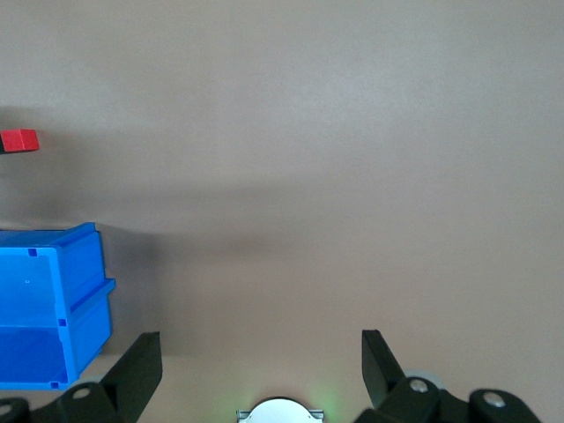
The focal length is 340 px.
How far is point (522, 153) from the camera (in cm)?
58.9
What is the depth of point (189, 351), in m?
0.702
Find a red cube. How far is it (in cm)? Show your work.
Pixel: (19, 141)
Endpoints: (18, 128), (20, 151)
Span in pixels = √((20 − 18)² + (151 − 128)²) = 23 px
Physical span ≈ 3.8 cm
Depth = focal length × physical span / span in pixels = 340 × 3.8 / 23 = 56.2 cm
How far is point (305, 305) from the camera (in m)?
0.669
